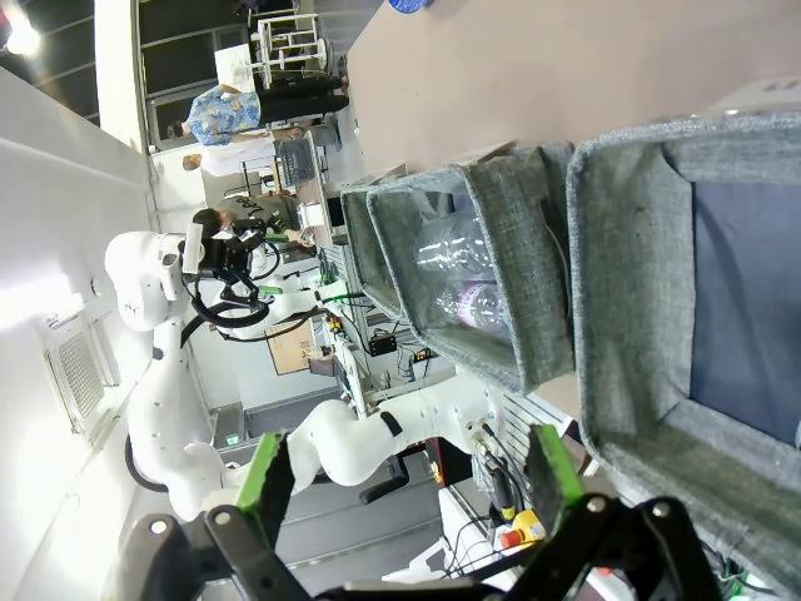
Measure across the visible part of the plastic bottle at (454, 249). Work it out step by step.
Real size ≈ 8.4 cm
Edge pixels: (453, 212), (455, 279)
Size in pixels = √((455 - 453)² + (279 - 212)²) = 67 px
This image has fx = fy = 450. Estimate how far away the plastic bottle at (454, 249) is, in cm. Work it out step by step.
Depth = focal length · real size / size in pixels = 450 · 8.4 / 67 = 56.4 cm
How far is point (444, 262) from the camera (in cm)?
55.1
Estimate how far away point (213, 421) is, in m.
5.631
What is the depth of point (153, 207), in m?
5.088
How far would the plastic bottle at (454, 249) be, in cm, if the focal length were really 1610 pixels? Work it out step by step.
Depth = focal length · real size / size in pixels = 1610 · 8.4 / 67 = 201.9 cm
